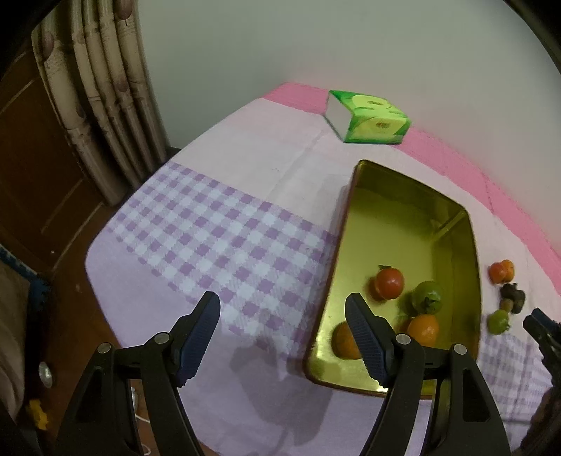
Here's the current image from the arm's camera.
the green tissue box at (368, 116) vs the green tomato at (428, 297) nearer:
the green tomato
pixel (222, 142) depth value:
0.303 m
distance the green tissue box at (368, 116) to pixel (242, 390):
0.384 m
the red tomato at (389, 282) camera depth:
0.179 m
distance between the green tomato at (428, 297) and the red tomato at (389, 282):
0.046 m
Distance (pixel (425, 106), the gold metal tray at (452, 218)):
0.305 m
